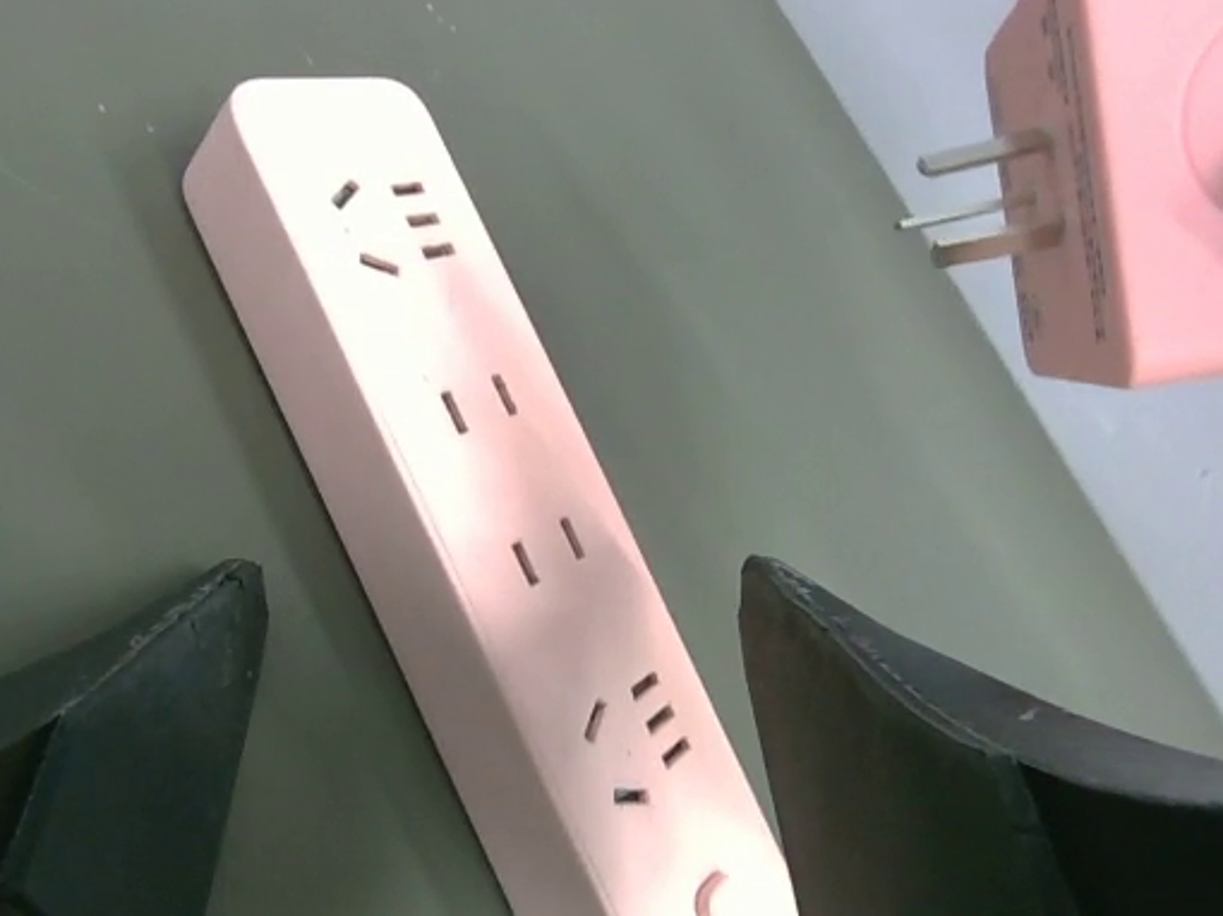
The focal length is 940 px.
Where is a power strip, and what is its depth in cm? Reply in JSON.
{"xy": [631, 850], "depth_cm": 14.9}
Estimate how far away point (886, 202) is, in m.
0.381
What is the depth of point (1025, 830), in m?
0.067
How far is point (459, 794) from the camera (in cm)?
16.0
